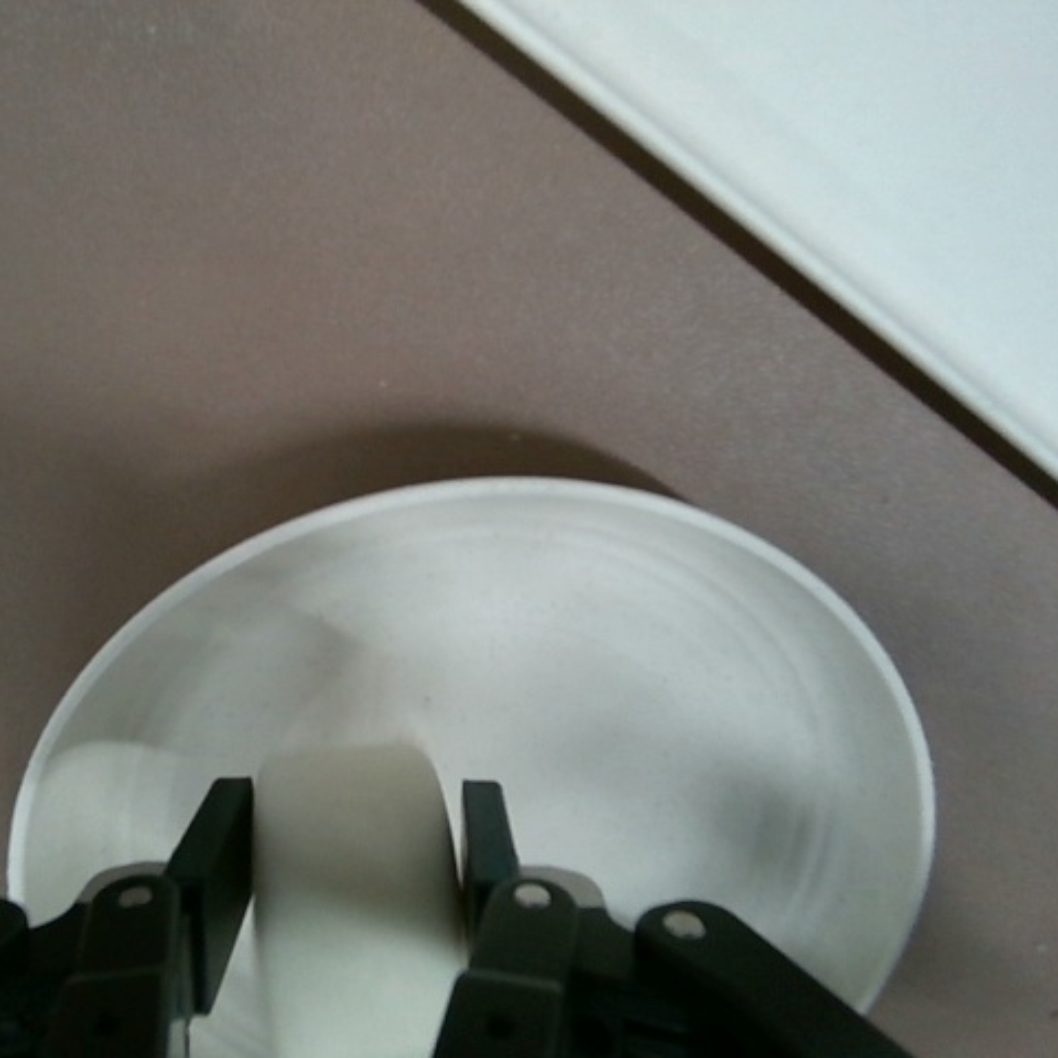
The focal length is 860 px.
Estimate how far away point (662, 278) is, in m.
0.16
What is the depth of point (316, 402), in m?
0.16
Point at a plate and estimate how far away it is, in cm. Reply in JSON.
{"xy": [693, 726], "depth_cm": 18.8}
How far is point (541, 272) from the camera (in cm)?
15.8
